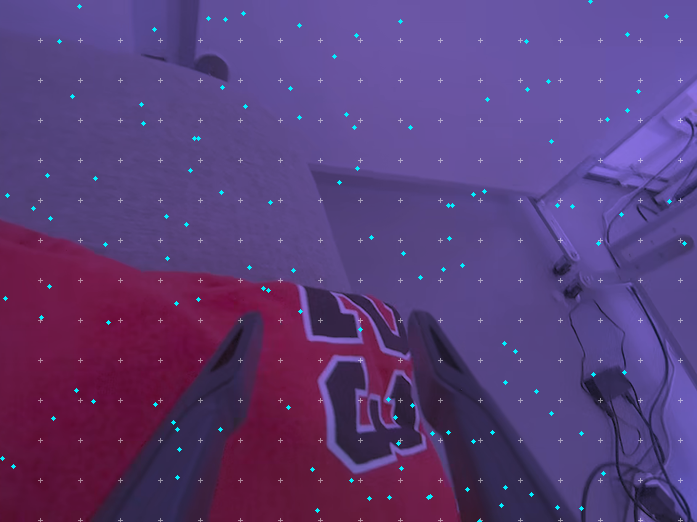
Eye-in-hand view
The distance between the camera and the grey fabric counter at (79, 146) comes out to 21.0 cm.
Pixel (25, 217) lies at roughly 17.0 cm from the camera.
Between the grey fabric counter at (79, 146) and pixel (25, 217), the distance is 6.4 cm.
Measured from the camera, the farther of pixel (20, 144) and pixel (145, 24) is pixel (145, 24).
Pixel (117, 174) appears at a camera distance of 21.1 cm.
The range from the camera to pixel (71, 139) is 21.1 cm.
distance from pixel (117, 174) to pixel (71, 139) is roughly 3.9 cm
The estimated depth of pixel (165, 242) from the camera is 20.1 cm.
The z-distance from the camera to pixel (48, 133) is 20.5 cm.
